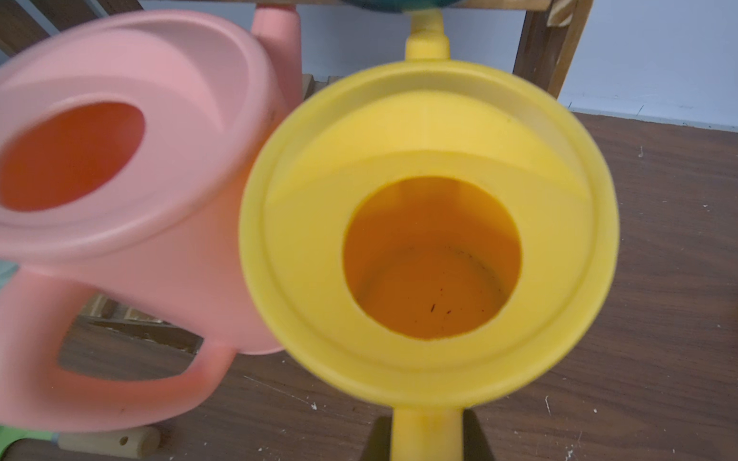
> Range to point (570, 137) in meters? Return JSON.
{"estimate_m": 0.076}
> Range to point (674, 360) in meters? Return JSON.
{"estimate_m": 0.263}
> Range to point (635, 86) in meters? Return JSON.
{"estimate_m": 0.393}
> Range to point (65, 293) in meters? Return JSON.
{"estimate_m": 0.097}
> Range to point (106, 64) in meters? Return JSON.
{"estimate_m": 0.114}
